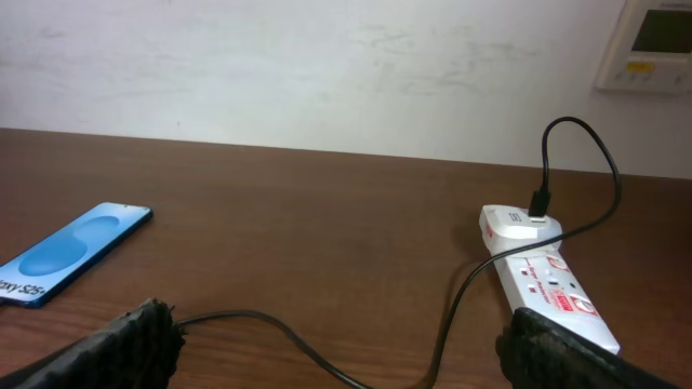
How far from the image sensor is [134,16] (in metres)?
0.55

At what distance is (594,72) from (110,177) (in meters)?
0.75

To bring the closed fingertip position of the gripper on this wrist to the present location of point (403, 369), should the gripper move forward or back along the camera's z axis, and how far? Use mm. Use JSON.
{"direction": "forward", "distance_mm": 173}

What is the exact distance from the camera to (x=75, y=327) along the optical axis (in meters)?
0.29

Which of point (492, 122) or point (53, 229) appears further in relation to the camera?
point (492, 122)

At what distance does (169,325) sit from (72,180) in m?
0.54

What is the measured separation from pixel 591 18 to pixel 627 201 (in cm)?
27.2

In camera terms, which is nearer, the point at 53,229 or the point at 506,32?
the point at 53,229

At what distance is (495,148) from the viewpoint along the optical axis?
1.981 ft

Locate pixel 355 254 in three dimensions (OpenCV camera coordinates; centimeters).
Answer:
(1.3, 6.7, 38.5)

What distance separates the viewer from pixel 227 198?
1.569 feet

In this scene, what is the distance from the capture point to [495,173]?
1.917ft

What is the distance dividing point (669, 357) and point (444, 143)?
0.40 m

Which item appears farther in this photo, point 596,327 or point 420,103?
point 420,103

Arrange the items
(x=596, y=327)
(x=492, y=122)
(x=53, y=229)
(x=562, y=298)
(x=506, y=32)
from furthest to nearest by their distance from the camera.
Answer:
(x=492, y=122) > (x=506, y=32) > (x=53, y=229) > (x=562, y=298) > (x=596, y=327)

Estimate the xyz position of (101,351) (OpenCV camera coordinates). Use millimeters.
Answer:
(-47, 31, 67)

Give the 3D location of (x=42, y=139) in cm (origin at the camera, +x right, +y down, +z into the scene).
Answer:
(-54.4, -9.7, 62.9)

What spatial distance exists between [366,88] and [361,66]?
3.5cm

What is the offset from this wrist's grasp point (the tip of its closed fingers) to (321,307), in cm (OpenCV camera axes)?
(-1.9, 6.8, 22.3)

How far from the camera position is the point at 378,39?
53.8 cm

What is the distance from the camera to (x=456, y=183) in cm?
54.6

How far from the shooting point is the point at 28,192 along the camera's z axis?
46.8cm

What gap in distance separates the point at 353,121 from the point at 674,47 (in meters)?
0.47

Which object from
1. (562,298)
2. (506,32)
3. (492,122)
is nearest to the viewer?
(562,298)

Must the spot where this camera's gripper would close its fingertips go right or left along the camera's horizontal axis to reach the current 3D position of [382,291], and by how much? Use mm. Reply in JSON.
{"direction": "right", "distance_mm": 38}

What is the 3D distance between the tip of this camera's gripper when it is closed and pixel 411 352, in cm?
21.5

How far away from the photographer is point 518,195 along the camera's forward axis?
0.52m
